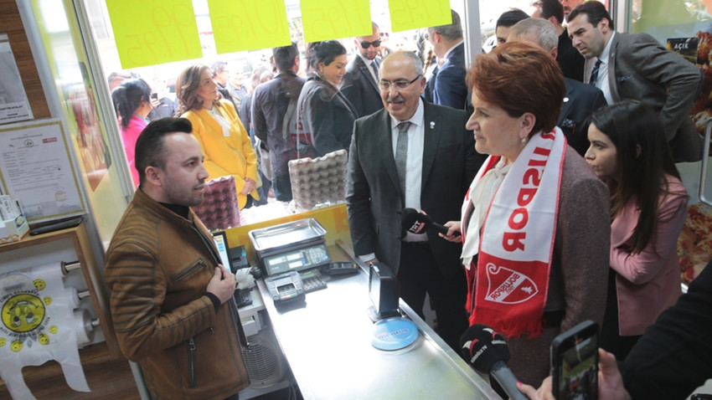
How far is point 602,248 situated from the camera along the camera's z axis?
1377mm

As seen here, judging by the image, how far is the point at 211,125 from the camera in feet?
8.81

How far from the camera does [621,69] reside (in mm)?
2930

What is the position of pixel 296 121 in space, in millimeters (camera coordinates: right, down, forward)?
(-374, -496, 2902)

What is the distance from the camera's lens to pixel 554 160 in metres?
1.44

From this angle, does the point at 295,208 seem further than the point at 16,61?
Yes

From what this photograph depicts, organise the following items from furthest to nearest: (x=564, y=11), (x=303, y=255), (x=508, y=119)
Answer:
(x=564, y=11) > (x=303, y=255) > (x=508, y=119)

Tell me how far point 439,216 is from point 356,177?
48 centimetres

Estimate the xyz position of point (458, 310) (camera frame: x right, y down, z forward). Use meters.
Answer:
(0.56, 0.60, 2.51)

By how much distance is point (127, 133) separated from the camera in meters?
2.54

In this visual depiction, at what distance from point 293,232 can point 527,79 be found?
5.36 ft

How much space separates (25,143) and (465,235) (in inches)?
66.0

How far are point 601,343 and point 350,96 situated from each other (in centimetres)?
197

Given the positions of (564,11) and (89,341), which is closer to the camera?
(89,341)

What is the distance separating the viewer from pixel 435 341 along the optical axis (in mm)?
1745

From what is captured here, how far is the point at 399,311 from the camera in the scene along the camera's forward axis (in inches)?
77.6

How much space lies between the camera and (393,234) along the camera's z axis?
7.70 ft

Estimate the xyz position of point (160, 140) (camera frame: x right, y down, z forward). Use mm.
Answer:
(-718, -220, 1684)

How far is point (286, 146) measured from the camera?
2.93 meters

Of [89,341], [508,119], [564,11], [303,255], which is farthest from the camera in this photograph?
[564,11]

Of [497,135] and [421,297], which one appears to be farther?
[421,297]

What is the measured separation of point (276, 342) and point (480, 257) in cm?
152

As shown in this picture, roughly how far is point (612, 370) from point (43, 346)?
1.86 meters
